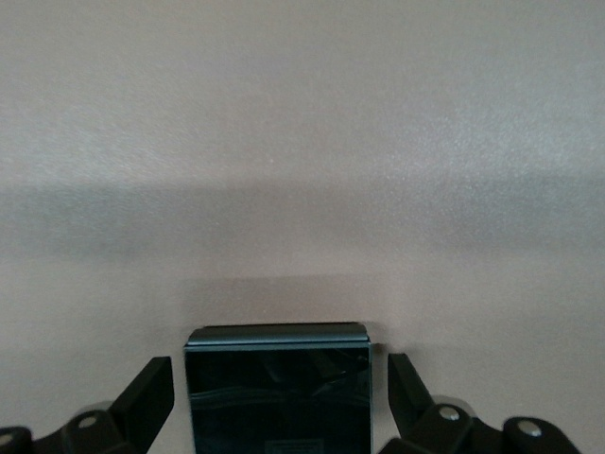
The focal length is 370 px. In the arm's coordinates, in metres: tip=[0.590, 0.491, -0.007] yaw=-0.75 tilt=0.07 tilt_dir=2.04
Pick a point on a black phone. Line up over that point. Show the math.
Black phone: pixel (279, 401)
Where the gripper would land: (280, 361)
Gap right in the picture ≈ 0.003 m
Gap up in the picture ≈ -0.003 m
Picture right, in the arm's axes = (cos(yaw), sin(yaw)) = (cos(-0.75), sin(-0.75)) = (0.732, -0.682)
Picture up, in the arm's axes = (-sin(yaw), cos(yaw)) = (0.682, 0.732)
Move = gap right · picture right + gap up · picture up = 0.003 · (0.732, -0.682) + (-0.003) · (0.682, 0.732) = (0.000, -0.004) m
Goal = tip + move = (0.590, 0.491) + (0.000, -0.004) = (0.590, 0.487) m
Distance to move = √(0.000² + (-0.004)²) = 0.004 m
Lined up to begin with (within 0.02 m)? 0.004 < 0.02, so yes
